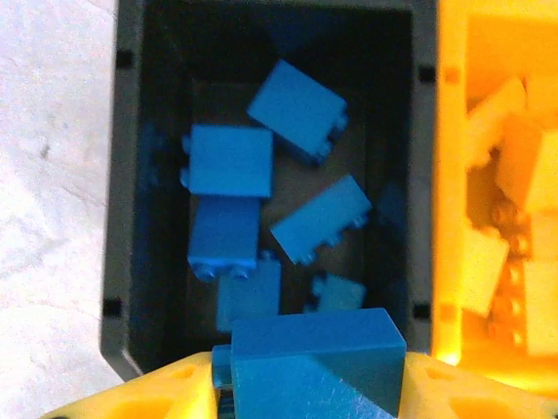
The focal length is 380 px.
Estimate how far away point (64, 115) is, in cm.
21.2
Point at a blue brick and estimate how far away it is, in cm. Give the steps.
Location: (341, 208)
Edge pixels: (284, 249), (363, 194)
Size in the image = sqrt((363 - 284)**2 + (249 - 194)**2) = 96 px
True size ~ 4.7 cm
Distance = focal length * true size / size in the image = 380 * 4.7 / 96 = 18.6 cm
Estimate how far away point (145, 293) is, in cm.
15.2
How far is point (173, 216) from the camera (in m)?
0.183
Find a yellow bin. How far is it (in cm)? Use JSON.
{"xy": [495, 39], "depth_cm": 16.0}
